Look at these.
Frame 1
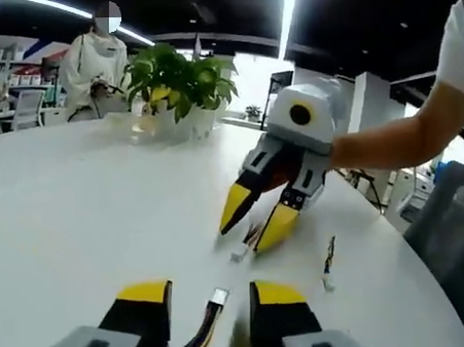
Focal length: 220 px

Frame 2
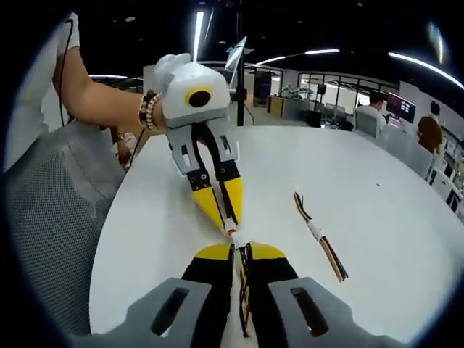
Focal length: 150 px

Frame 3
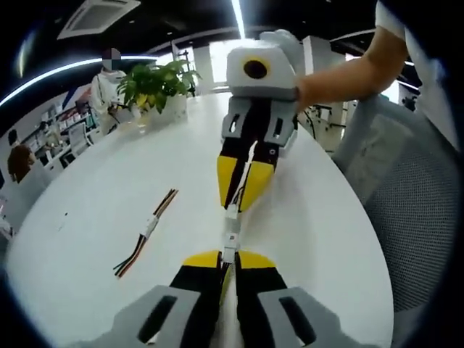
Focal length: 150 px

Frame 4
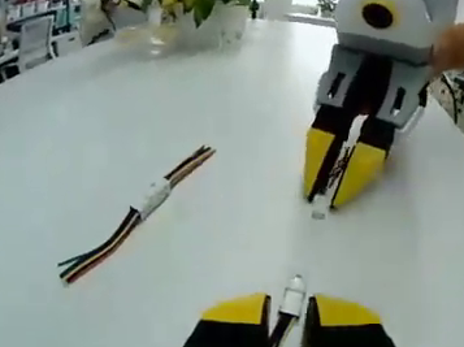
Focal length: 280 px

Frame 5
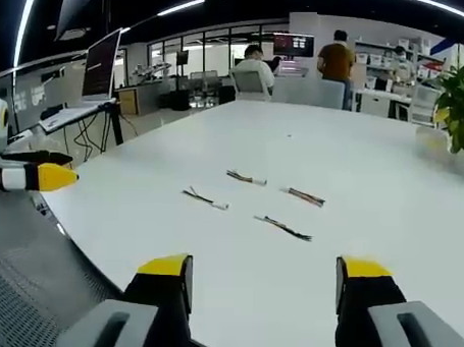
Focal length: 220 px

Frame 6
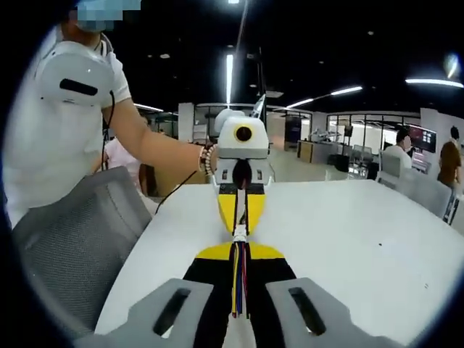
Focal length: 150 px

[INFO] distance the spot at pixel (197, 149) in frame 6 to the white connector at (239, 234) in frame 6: 24.5 cm.
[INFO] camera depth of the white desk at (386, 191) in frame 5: 34.1 cm.
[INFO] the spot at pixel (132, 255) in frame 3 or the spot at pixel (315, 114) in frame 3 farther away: The spot at pixel (315, 114) in frame 3.
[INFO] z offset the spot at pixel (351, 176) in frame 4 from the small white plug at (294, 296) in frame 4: 4.5 cm.
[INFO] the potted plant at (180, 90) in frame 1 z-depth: 57.4 cm.
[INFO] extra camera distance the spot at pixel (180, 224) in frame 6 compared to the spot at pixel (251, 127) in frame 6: 15.4 cm.
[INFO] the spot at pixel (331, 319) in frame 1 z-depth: 12.1 cm.
